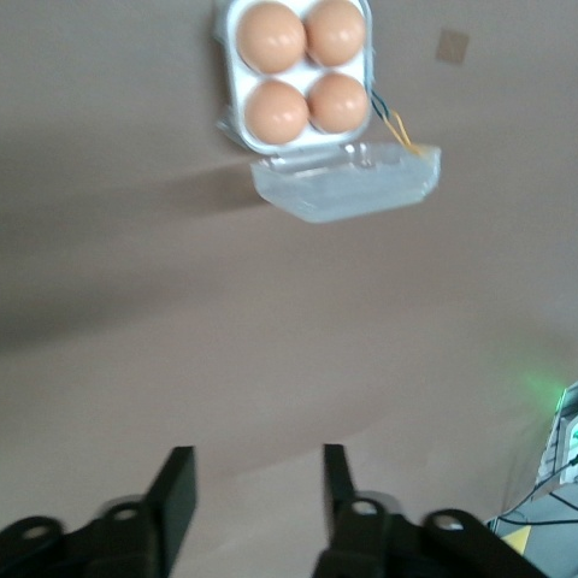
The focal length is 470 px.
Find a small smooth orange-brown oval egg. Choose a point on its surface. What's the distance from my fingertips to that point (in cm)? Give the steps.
Where the fingertips would meet: at (259, 470), depth ≈ 16.4 cm
Small smooth orange-brown oval egg: at (270, 33), depth ≈ 27.8 cm
Forward = object depth - fingertip depth = 27.8 - 16.4 = 11.4 cm
Right of the fingertips ≈ -0.1 cm
Down from the fingertips ≈ -21.9 cm
Straight-line distance = √(forward² + right² + down²) = √(11.4² + (-0.1)² + (-21.9)²) = 24.7 cm
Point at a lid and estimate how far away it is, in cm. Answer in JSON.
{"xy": [342, 181], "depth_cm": 25.4}
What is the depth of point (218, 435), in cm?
48.2
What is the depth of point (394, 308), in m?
0.495
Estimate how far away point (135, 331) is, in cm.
39.5
